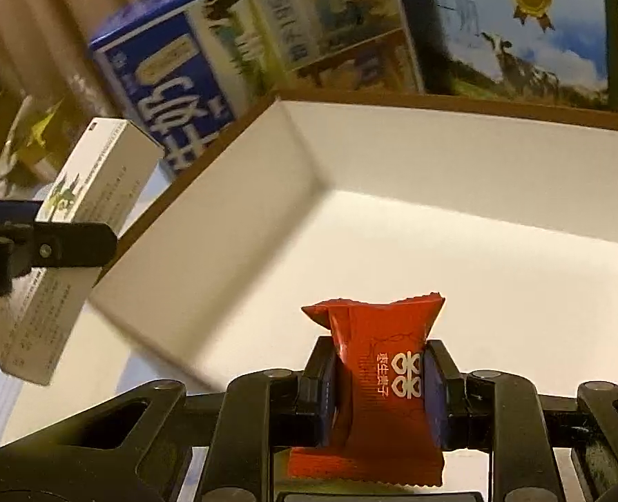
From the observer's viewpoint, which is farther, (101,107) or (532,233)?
(101,107)

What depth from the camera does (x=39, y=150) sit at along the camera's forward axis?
3.709 ft

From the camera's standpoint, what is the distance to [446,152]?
378mm

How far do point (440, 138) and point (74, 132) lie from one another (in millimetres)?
1116

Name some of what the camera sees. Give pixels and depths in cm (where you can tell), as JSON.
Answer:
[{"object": "red candy packet", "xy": [376, 371], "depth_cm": 12.6}, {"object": "medicine box", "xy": [63, 305]}]

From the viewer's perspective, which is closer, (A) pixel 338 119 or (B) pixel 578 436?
(B) pixel 578 436

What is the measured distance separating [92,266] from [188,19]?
0.285 m

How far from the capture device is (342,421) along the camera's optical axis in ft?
0.397

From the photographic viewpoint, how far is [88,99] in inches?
67.47

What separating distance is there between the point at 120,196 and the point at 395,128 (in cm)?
23.8

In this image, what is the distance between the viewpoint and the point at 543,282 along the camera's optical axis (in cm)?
34.6

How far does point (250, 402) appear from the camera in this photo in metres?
0.088

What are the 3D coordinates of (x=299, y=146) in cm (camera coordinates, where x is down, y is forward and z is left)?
(-9.8, 48.3, 1.0)

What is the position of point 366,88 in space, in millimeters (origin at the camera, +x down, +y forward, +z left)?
(-159, 486, -54)

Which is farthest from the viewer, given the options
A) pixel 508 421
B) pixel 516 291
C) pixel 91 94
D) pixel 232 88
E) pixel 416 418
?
pixel 91 94

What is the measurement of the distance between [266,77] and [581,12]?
0.920 ft

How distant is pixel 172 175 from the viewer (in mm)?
508

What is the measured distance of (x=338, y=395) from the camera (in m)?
0.123
